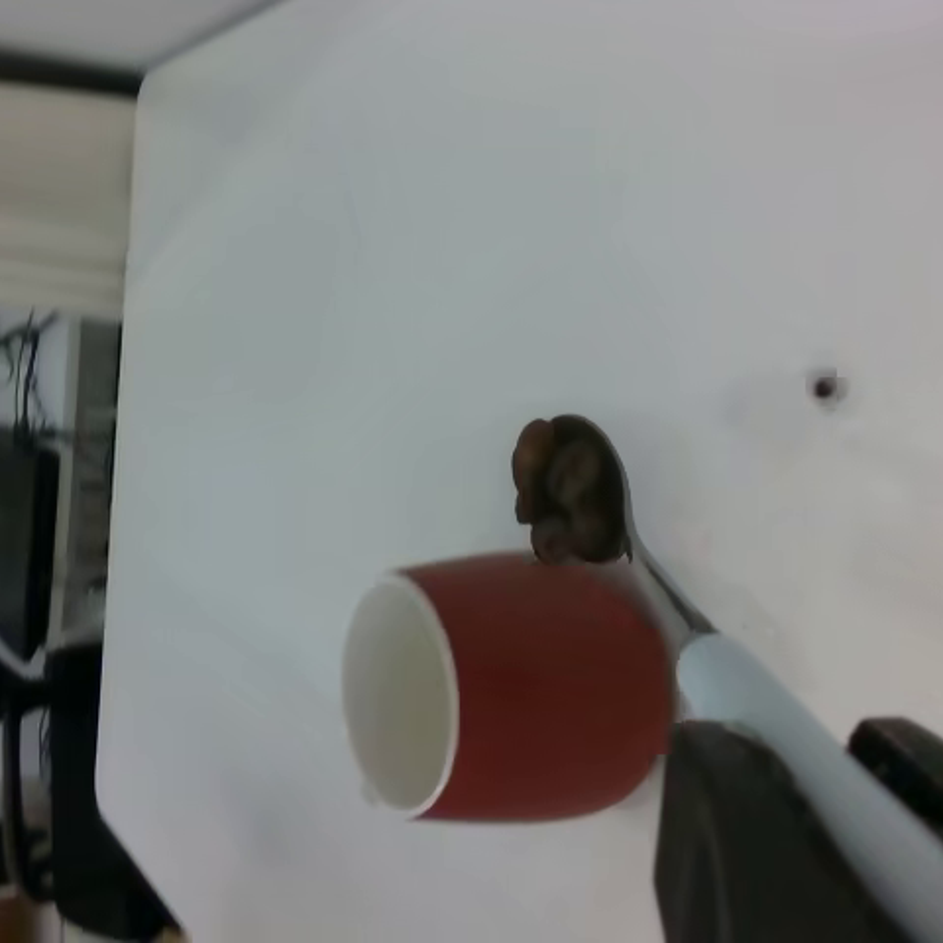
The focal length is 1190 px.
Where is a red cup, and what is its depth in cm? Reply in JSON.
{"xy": [511, 688], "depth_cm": 35.4}
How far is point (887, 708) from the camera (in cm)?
32.1
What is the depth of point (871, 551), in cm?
32.6
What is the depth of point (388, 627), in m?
0.40
